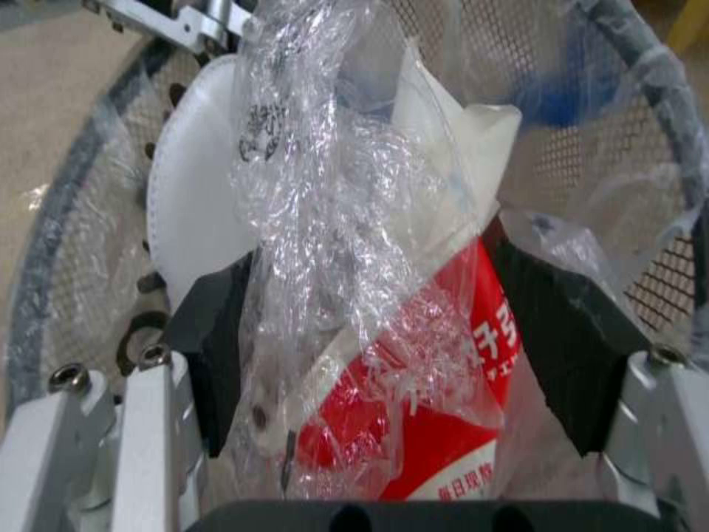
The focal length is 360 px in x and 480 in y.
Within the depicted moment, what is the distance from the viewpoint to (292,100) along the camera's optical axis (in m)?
0.12

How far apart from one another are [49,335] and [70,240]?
29 mm

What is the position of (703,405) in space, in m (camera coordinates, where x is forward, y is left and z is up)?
(0.065, -0.064, -0.019)

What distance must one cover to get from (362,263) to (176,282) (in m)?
0.10

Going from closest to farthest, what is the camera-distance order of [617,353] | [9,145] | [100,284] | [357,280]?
[617,353], [357,280], [100,284], [9,145]

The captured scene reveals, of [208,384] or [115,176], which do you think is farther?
[115,176]

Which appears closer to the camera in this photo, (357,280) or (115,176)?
(357,280)

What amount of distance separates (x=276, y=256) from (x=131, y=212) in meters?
0.09

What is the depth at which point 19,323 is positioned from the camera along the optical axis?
0.13m

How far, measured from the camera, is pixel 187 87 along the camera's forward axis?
159 mm

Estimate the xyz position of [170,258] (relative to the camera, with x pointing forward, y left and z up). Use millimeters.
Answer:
(160, 82, 3)

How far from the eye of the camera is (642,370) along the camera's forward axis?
7.5cm

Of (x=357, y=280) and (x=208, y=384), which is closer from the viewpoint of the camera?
(x=208, y=384)

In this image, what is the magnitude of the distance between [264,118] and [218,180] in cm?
5.6

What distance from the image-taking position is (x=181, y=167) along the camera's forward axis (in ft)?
0.50

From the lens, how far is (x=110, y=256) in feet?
0.51

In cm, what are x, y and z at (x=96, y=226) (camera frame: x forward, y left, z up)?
(15.2, 11.0, 1.3)

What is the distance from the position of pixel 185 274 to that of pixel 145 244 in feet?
0.07

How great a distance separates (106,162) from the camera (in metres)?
0.15

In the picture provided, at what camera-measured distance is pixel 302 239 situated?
11.3cm

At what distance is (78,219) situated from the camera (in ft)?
0.48

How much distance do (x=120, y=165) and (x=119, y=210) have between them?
0.59 inches

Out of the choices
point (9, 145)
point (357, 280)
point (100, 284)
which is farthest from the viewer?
point (9, 145)
